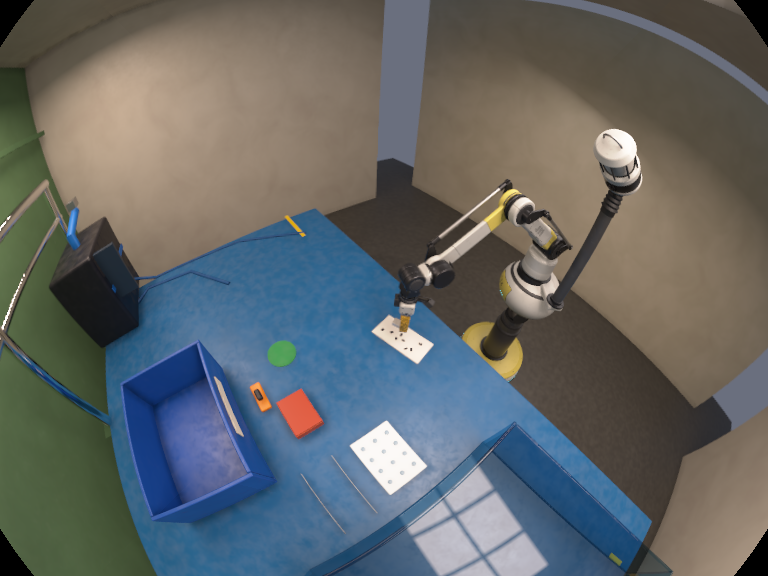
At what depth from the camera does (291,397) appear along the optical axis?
34.53 inches

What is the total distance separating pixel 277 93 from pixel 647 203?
3.358 m

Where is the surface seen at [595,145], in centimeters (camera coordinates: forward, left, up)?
(54.2, -60.7, 40.9)

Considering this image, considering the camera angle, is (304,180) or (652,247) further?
(304,180)

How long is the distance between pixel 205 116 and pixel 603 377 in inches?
159.09

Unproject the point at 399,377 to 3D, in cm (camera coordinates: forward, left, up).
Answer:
(100.4, -5.9, -34.2)

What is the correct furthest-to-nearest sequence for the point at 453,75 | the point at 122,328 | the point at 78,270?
the point at 453,75, the point at 122,328, the point at 78,270

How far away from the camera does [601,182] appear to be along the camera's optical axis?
1753mm

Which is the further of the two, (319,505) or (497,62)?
(497,62)

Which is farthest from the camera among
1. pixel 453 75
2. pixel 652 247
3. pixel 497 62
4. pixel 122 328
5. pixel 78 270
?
pixel 453 75

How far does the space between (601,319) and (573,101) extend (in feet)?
7.011

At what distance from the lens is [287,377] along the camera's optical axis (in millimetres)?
972

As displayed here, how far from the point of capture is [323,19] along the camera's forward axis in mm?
1573

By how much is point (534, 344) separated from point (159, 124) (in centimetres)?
357.3

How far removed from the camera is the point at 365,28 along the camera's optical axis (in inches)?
72.37

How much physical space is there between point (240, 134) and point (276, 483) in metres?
2.527

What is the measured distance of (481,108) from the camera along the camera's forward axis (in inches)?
92.92

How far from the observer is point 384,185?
3774mm

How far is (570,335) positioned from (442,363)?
70.11 inches

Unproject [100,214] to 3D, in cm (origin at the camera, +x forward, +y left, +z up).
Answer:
(137.1, 243.6, 63.2)

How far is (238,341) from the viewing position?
1062mm

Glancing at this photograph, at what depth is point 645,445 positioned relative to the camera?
1.248 m

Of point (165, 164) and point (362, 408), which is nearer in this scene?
point (362, 408)
